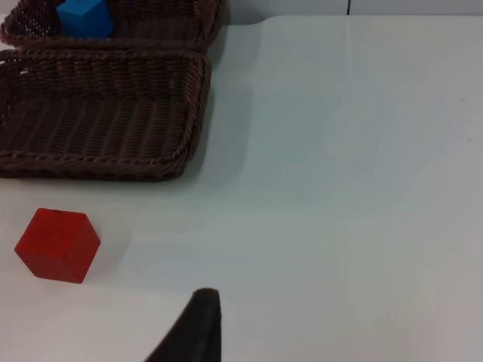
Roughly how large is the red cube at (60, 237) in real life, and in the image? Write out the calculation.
Actual size ≈ 7.0 cm
Endpoints: (42, 278), (73, 212)
Size in the image = √((73 − 42)² + (278 − 212)²) = 73 px
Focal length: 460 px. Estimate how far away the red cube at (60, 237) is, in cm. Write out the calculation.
Depth = focal length × actual size / size in the image = 460 × 7.0 / 73 = 44.1 cm
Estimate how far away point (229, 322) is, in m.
0.406
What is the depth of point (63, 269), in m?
0.419
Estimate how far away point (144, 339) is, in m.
0.400
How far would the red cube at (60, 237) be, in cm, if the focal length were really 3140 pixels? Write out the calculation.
Depth = focal length × actual size / size in the image = 3140 × 7.0 / 73 = 301.1 cm
